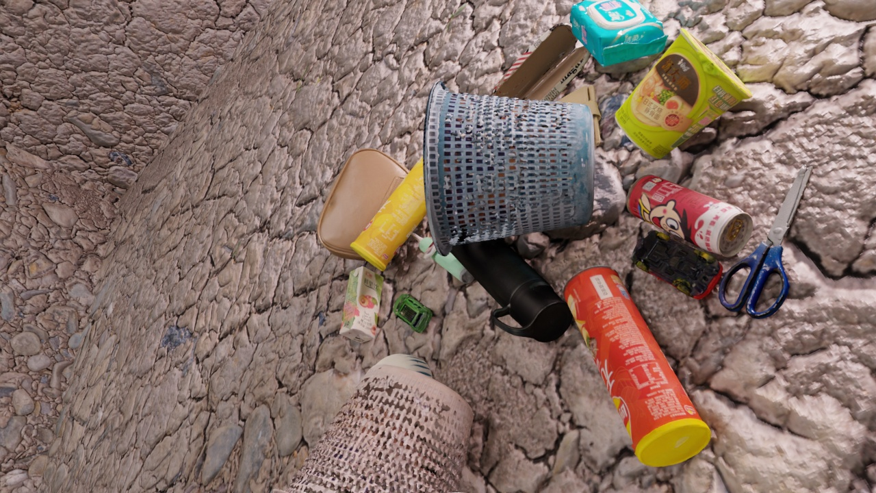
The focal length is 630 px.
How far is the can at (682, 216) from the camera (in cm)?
69.2
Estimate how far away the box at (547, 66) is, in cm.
97.0
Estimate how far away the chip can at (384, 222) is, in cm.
106.3
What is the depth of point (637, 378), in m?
0.62
